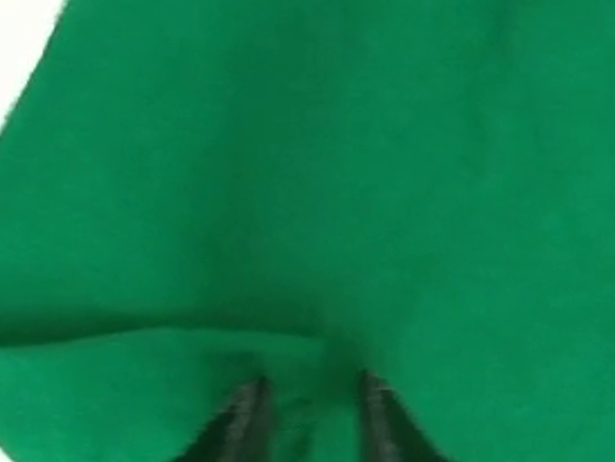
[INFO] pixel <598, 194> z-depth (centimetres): 14.0
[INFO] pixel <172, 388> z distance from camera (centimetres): 14.2
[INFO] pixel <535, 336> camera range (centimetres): 14.7
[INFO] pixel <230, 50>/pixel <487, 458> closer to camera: pixel <230, 50>
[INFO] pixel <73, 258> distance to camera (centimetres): 13.5
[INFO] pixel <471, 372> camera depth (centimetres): 14.9
